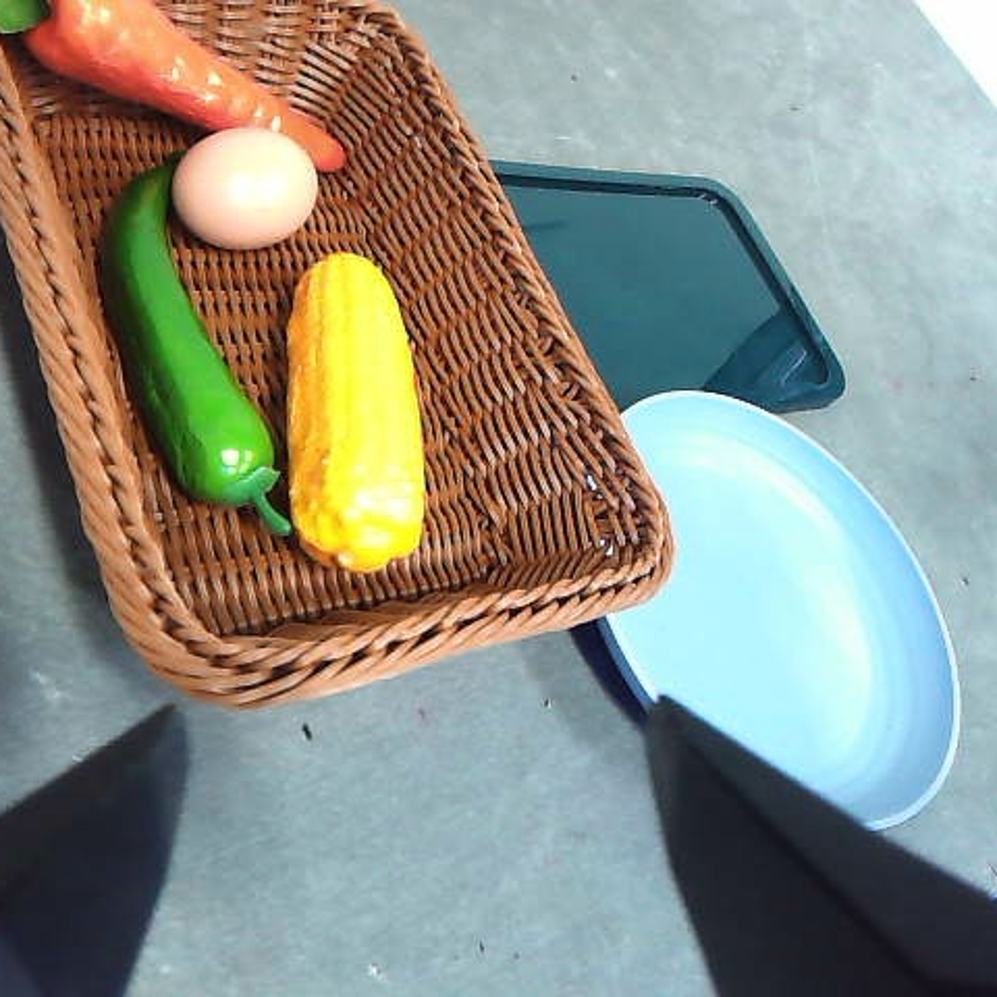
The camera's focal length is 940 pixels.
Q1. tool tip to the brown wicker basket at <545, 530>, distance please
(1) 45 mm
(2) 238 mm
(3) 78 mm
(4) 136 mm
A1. 2

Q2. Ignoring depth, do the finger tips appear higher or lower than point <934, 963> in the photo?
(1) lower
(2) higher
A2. 2

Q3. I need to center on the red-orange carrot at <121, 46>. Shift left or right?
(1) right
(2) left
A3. 2

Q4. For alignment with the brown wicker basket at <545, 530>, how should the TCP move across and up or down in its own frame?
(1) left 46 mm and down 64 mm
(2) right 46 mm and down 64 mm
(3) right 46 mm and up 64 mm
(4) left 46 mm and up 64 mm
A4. 2

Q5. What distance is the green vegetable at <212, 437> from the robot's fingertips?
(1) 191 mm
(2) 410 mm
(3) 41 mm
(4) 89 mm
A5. 1

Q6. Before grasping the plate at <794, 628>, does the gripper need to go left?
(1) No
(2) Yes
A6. 1

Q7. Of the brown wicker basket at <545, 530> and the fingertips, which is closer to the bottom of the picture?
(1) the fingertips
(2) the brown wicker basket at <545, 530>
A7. 1

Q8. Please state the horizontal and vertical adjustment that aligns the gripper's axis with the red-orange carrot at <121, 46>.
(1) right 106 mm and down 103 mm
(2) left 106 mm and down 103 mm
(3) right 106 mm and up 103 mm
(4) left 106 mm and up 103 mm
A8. 4

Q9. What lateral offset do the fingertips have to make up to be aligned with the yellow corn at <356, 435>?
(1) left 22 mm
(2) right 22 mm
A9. 1

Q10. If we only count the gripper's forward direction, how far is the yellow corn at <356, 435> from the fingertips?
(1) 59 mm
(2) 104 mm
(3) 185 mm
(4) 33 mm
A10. 3

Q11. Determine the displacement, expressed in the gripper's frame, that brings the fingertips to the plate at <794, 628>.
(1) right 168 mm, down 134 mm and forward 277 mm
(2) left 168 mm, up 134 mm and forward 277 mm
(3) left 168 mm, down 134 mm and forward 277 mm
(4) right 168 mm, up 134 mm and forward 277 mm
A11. 1

